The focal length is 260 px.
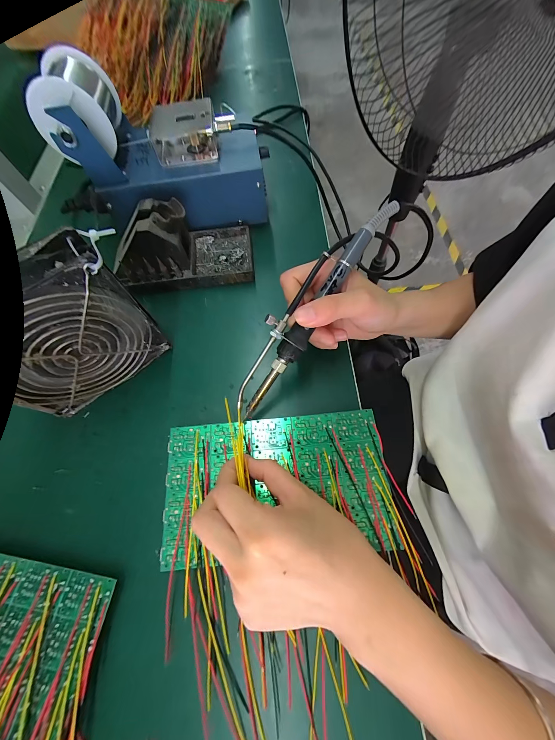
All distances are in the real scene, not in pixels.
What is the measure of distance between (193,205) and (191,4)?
0.482 meters

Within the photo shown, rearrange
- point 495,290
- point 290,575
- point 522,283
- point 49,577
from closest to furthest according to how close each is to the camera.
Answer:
point 290,575 < point 49,577 < point 522,283 < point 495,290

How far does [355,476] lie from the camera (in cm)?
20.3

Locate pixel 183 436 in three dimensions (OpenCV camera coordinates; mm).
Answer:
(-81, 57, 220)

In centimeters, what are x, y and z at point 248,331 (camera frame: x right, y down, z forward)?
(-3.1, -4.1, 27.8)

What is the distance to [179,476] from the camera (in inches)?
8.21

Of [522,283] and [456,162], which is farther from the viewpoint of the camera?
[456,162]

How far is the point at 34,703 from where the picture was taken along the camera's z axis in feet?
0.525

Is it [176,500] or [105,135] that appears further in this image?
[105,135]

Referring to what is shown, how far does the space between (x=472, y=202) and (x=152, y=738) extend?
199.0 centimetres

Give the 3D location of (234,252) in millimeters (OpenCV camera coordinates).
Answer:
(-52, -143, 312)

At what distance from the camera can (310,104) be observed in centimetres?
197.6

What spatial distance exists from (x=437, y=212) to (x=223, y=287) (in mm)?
1619

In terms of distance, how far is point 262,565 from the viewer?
13.5 centimetres

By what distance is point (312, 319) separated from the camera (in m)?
0.195

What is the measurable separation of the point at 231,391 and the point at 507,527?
271 millimetres

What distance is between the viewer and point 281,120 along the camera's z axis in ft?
1.365

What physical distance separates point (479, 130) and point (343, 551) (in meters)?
0.593

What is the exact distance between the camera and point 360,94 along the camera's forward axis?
0.309 m

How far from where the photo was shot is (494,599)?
0.890ft

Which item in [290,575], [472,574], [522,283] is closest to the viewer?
[290,575]

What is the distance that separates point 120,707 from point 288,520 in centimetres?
17.1

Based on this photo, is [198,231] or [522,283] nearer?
[522,283]
